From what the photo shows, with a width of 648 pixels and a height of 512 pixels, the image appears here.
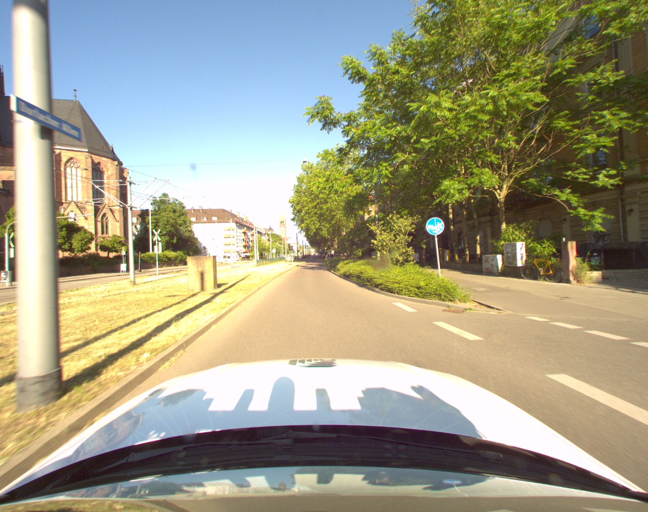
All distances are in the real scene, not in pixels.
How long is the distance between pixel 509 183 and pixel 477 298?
851cm

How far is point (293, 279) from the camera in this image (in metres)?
19.7

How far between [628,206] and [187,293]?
21.2 meters

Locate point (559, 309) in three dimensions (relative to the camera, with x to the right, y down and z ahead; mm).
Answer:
(5831, 1299, 7604)

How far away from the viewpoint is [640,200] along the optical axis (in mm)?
14227

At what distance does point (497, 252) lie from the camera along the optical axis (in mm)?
15284

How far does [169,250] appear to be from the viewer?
223 ft

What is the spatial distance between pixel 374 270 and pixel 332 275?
1068cm

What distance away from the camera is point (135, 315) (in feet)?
26.9

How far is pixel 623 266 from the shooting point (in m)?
12.2

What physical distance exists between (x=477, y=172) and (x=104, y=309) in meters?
14.5

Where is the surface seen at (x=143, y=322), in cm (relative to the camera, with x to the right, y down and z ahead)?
(-424, 152, 656)

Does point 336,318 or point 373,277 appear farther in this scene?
point 373,277

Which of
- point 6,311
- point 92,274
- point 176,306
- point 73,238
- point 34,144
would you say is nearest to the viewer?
point 34,144

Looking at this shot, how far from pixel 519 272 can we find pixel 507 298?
229 inches

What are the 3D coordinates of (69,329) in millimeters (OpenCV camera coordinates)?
(-6018, 1706, 6542)

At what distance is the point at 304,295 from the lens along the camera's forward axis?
11.0 metres

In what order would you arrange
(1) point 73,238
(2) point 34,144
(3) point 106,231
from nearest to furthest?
(2) point 34,144
(1) point 73,238
(3) point 106,231

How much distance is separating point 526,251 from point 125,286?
24470 mm

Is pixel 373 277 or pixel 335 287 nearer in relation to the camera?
pixel 373 277

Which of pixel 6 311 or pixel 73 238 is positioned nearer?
pixel 6 311

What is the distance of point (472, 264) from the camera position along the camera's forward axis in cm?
1779

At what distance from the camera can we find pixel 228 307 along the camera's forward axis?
796 cm
